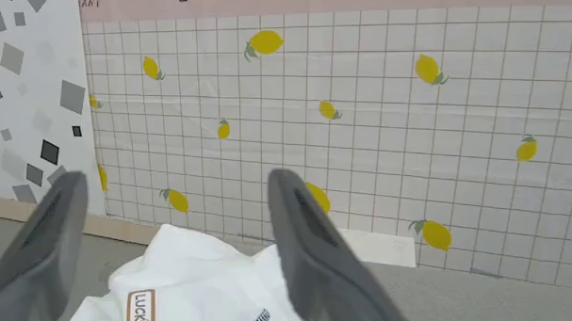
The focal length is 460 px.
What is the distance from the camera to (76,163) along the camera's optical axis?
118.2cm

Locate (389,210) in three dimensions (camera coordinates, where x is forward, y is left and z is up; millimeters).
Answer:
(1082, -212, -106)

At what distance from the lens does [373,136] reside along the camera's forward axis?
1.031m

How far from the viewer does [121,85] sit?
3.570 ft

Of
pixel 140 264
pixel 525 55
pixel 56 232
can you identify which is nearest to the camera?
pixel 56 232

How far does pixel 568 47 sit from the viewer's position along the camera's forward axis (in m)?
0.921

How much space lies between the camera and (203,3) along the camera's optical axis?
39.03 inches

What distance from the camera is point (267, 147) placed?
1081 mm

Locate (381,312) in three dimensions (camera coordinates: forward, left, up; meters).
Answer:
(0.077, -0.014, -0.023)

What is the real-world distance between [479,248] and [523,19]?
45.5 cm

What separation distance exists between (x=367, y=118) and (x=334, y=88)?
91 millimetres

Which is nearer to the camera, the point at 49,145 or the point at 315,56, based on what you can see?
the point at 315,56

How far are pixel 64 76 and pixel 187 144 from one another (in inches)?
14.77

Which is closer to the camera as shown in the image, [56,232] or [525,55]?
[56,232]

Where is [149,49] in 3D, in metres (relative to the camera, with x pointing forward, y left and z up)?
(1.046, 0.317, 0.265)

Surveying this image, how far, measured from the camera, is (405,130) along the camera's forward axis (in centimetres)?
101.7

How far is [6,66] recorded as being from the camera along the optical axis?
3.678 feet

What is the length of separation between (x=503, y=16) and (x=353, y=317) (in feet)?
3.143

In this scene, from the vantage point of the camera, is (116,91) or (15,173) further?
(15,173)

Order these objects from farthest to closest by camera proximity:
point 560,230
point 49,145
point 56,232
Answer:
point 49,145
point 560,230
point 56,232

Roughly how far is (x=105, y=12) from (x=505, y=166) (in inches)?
35.64

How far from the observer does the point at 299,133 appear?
1.057 meters

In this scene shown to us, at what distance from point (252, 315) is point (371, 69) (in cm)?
71.9
